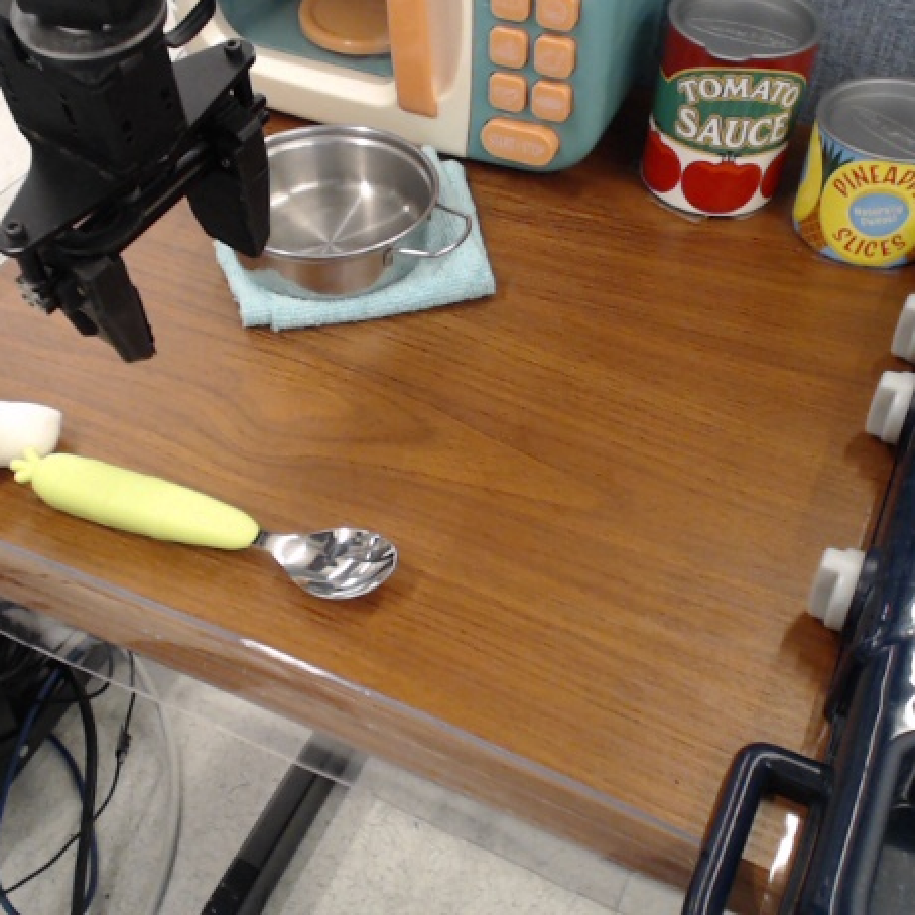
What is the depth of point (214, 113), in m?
0.37
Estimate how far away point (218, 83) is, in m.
0.36
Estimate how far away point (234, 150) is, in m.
0.37
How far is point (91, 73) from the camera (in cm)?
31.3
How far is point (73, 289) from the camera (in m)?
0.35
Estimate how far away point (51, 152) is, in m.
0.35
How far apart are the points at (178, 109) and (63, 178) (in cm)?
3.8
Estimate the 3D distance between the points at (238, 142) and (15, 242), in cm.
7.9
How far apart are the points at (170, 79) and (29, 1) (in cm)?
4.5
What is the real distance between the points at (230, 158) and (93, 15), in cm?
8.0
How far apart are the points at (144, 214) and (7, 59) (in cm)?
5.7
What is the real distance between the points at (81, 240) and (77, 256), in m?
0.005
